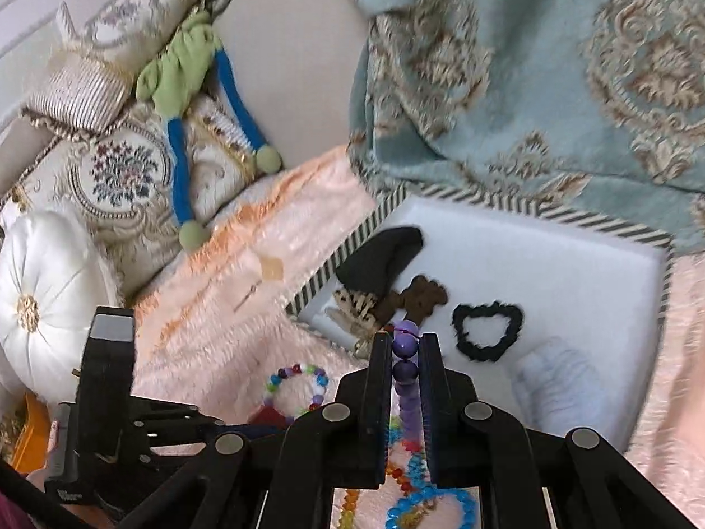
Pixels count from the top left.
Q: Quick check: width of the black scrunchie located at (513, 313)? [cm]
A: 5.5
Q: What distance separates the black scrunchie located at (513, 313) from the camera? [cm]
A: 28.2
